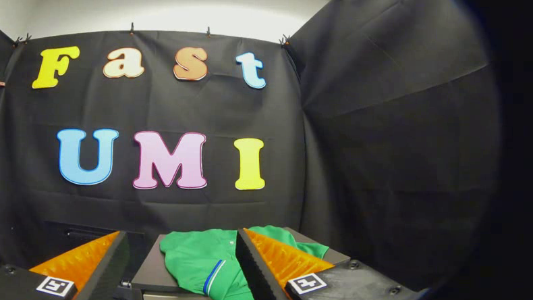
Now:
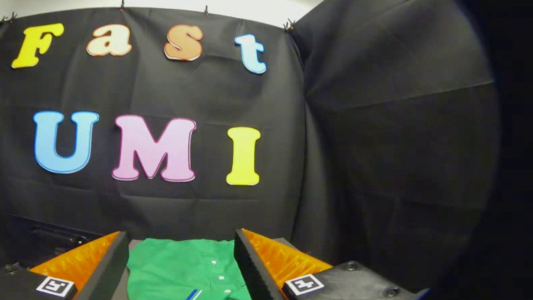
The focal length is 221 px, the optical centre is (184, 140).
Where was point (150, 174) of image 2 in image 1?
[167, 183]
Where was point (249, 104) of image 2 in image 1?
[252, 117]
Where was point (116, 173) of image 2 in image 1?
[136, 183]
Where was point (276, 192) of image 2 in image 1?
[281, 194]
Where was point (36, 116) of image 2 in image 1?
[60, 134]
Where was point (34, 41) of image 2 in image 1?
[52, 63]
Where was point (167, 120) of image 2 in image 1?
[180, 135]
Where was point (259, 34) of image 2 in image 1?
[257, 52]
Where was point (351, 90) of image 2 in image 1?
[342, 98]
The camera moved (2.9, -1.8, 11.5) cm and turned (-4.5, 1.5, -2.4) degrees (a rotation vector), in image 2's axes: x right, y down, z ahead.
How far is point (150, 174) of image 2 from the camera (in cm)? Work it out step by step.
In image 1: (167, 183)
Lens distortion: too large to triangulate
Depth by eye ~ 89.9 cm
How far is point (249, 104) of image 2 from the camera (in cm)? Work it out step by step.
In image 1: (252, 117)
Lens distortion: too large to triangulate
Depth by eye ~ 101.2 cm
